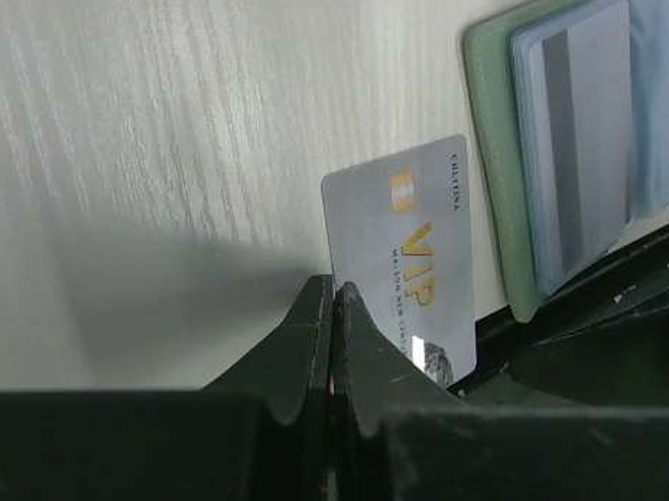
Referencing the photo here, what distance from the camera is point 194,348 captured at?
0.443 feet

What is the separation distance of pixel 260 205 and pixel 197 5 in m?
0.047

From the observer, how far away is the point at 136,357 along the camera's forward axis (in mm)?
127

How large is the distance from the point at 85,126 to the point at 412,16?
8.8 centimetres

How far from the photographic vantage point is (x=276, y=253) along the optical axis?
14.2 centimetres

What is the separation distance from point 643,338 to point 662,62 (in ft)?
0.347

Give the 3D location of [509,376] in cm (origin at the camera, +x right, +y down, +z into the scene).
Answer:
(6.6, 4.7, 21.5)

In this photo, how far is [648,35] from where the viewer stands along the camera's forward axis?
0.202m

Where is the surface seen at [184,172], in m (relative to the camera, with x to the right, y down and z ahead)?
(-0.033, -0.017, 0.122)

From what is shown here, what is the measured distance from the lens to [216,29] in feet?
0.387

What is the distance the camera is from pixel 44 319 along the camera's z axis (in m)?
0.113

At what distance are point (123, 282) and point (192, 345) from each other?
0.95 inches

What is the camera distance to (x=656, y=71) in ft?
0.694

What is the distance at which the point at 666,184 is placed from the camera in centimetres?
23.6

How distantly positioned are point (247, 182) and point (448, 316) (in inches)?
3.49

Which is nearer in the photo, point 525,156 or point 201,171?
point 201,171

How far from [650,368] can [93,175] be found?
190 millimetres

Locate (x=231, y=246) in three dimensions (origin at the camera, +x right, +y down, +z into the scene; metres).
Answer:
(-0.024, -0.001, 0.134)

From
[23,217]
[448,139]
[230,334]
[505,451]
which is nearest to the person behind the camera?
[505,451]

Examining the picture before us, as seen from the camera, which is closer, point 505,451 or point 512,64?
point 505,451

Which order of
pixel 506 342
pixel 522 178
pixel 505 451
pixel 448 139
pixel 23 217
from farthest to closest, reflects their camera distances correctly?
pixel 506 342
pixel 522 178
pixel 448 139
pixel 23 217
pixel 505 451

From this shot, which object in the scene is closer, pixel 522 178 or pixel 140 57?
pixel 140 57

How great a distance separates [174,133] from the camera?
4.67 inches
